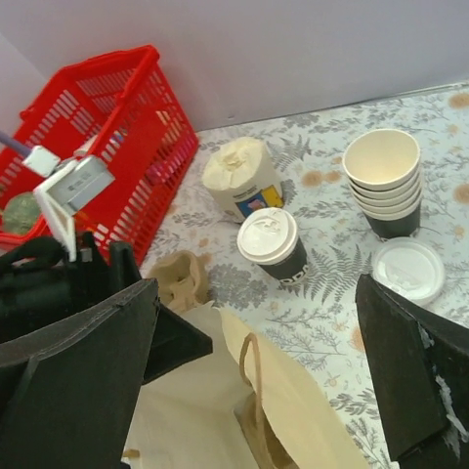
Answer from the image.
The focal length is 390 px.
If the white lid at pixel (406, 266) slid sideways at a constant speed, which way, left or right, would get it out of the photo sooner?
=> Right.
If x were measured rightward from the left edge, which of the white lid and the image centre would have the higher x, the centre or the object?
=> The object.
